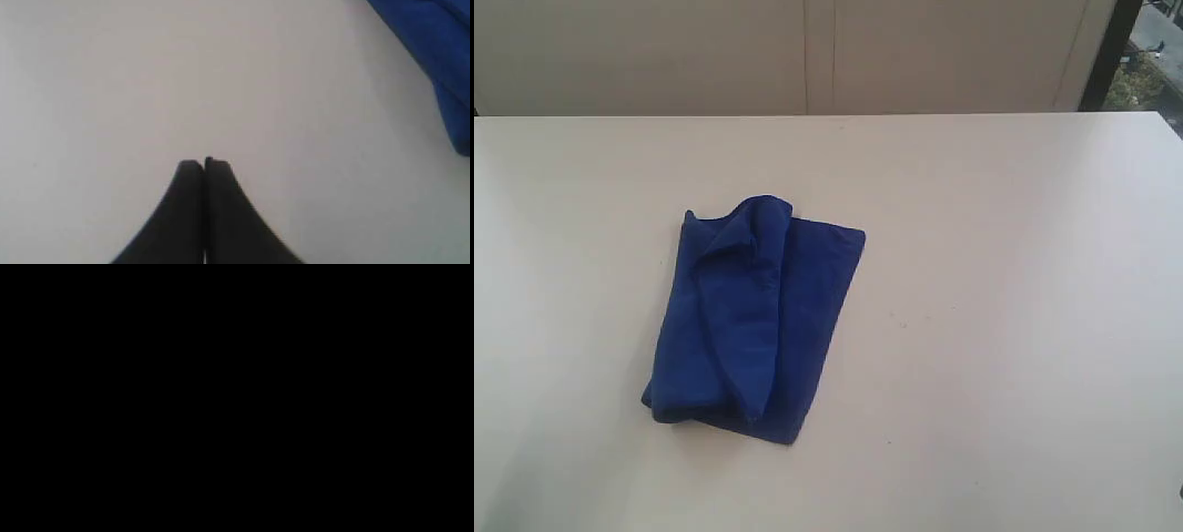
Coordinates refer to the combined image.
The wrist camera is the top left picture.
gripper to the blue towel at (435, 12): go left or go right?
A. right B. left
A.
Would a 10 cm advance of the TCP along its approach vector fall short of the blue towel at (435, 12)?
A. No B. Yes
B.
